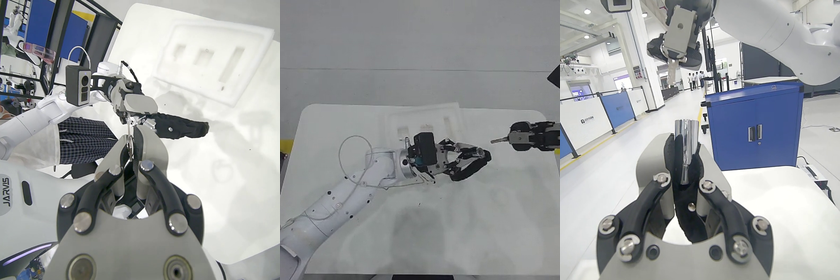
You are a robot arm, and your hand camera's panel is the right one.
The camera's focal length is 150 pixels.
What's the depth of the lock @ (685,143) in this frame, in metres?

~0.11 m

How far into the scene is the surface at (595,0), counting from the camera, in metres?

~4.07 m

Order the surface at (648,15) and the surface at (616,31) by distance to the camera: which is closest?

the surface at (616,31)

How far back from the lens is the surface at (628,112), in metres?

~4.81 m

